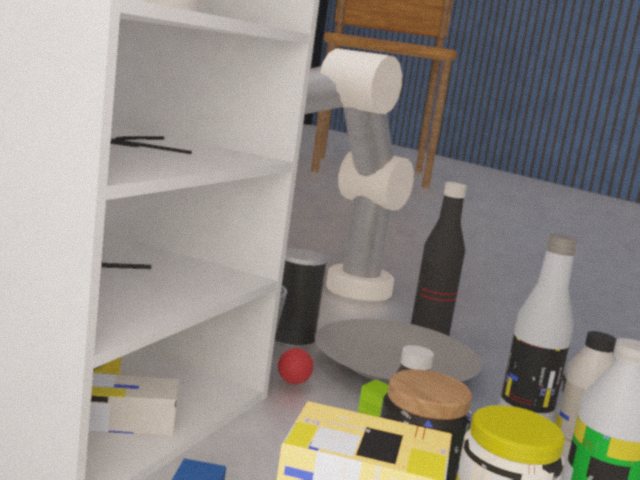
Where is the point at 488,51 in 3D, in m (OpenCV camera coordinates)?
(0.756, -0.846, 3.475)

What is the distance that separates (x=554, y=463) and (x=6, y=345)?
1.404 ft

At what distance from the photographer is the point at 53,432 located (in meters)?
0.598

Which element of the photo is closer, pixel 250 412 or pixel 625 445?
pixel 625 445

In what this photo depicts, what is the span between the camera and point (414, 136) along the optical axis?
12.542 ft

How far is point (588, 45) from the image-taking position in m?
3.119

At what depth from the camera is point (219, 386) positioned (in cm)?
86.6

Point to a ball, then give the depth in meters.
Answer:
(295, 366), 0.901 meters

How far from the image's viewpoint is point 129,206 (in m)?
0.910

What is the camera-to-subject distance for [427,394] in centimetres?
64.7

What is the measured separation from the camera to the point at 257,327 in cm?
85.8

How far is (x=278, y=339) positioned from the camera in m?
1.036

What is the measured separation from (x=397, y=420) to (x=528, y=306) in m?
0.262

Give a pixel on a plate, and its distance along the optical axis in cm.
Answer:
[386, 345], 108.3 cm

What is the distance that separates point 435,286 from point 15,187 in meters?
0.675

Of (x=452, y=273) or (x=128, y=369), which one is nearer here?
(x=128, y=369)

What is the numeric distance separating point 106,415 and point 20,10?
0.374 meters

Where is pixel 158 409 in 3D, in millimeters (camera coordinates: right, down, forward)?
(-153, 161, 734)
